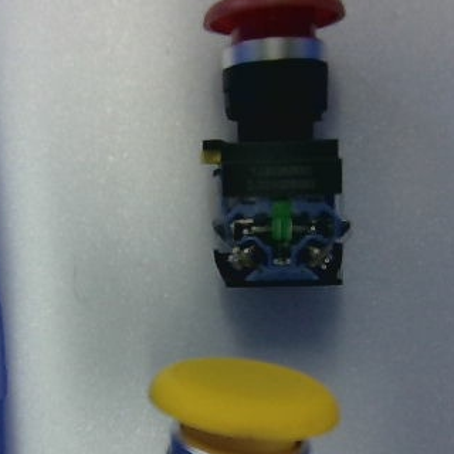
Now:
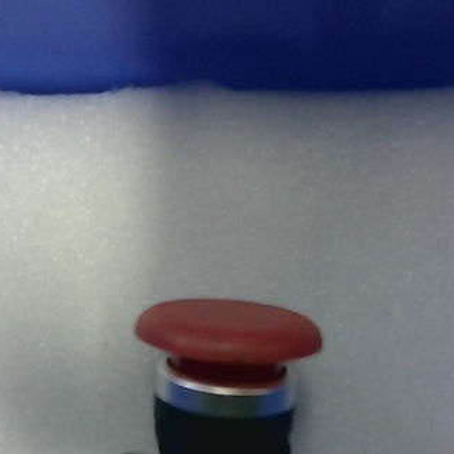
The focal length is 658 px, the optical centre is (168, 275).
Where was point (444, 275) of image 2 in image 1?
out of view
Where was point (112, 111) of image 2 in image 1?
out of view
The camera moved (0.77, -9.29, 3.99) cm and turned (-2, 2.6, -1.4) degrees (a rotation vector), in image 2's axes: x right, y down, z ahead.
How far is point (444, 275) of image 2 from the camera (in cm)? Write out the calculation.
Match in image 1: out of view, so can't triangulate
Depth by eye ≈ 16.1 cm
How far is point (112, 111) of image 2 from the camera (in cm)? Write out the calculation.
Match in image 1: out of view, so can't triangulate
Depth by eye ≈ 15.7 cm
